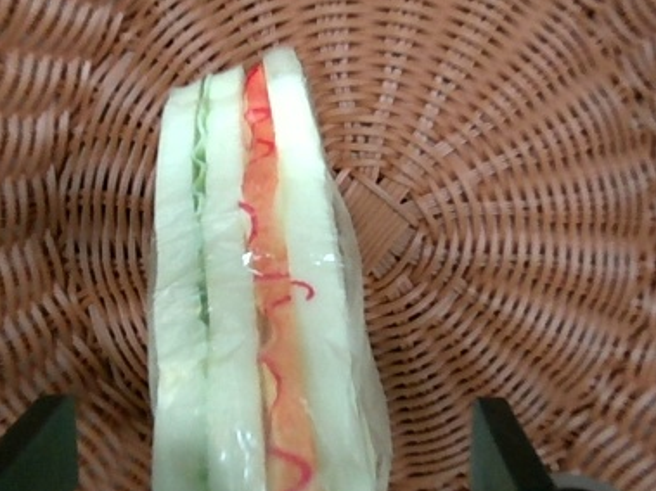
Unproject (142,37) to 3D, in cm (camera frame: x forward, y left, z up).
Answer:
(22.9, 6.5, 7.3)

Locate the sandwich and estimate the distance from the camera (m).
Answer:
(263,341), 0.156 m

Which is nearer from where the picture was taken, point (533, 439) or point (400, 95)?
point (400, 95)

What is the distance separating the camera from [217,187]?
0.559 ft

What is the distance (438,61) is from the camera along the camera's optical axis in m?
0.231

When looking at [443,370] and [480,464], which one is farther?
[443,370]

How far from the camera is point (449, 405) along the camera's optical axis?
255 millimetres

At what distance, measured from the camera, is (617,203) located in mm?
240

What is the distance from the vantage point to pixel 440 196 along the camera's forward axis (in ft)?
0.787

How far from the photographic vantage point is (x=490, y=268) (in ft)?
0.805

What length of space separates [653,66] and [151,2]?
17.3 cm

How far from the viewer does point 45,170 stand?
0.236 meters

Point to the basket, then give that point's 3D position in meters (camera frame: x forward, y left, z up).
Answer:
(599, 116), at (0.232, -0.095, 0.045)

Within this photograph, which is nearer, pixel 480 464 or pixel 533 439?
pixel 480 464

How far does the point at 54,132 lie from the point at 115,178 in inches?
1.02

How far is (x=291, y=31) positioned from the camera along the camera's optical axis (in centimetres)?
22.9

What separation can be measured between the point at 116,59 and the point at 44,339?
103 millimetres

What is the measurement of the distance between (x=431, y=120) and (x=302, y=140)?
79 mm

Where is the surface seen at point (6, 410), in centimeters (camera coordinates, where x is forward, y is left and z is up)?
(22.7, 10.7, -5.5)
